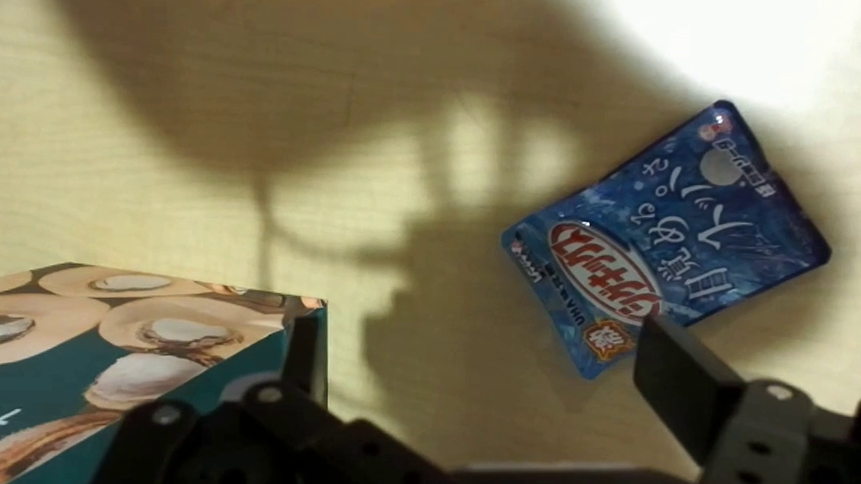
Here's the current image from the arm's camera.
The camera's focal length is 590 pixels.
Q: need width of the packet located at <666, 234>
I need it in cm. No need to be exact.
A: Roughly 8 centimeters
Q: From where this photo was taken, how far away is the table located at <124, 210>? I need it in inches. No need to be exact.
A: Roughly 16 inches
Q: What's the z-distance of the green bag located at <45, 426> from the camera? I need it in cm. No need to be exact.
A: Roughly 20 centimeters
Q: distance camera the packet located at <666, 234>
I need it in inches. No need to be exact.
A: Roughly 11 inches
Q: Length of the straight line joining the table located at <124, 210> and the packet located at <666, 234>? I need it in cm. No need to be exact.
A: Roughly 33 centimeters
